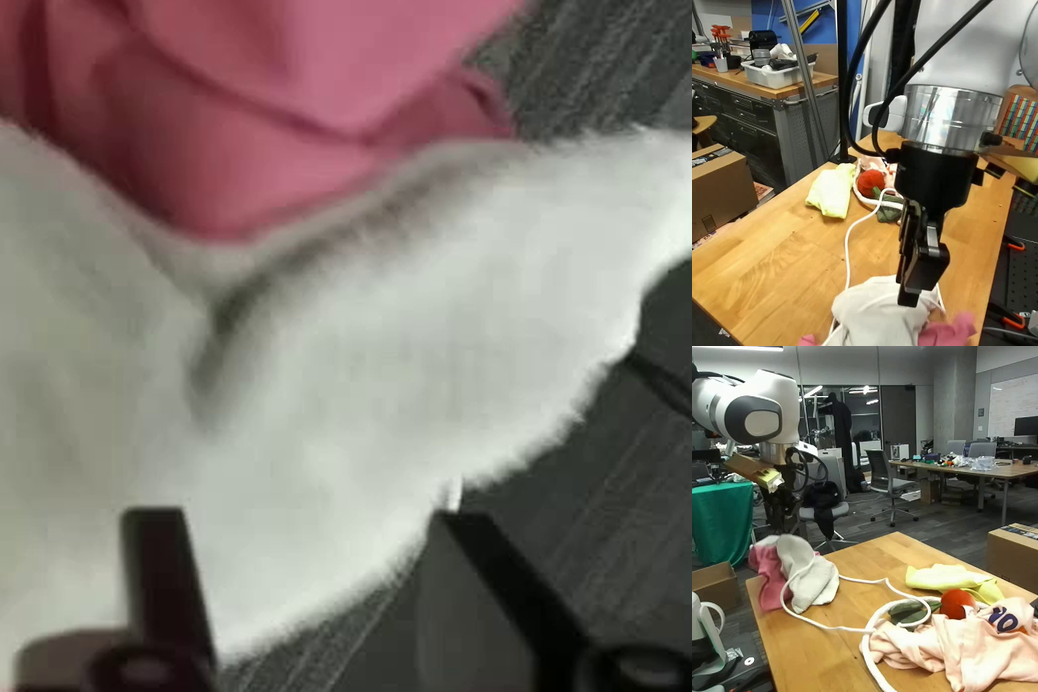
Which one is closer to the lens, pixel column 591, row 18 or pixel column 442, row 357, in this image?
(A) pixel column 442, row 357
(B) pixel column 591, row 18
A
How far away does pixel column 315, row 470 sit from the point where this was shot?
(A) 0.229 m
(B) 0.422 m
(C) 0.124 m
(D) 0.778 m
A
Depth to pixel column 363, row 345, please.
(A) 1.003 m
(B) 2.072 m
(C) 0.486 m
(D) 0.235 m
D
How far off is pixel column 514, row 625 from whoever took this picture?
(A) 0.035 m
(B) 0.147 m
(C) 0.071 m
B
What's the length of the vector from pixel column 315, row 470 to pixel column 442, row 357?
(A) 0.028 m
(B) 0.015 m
A
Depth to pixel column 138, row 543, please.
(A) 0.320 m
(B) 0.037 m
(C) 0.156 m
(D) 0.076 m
C
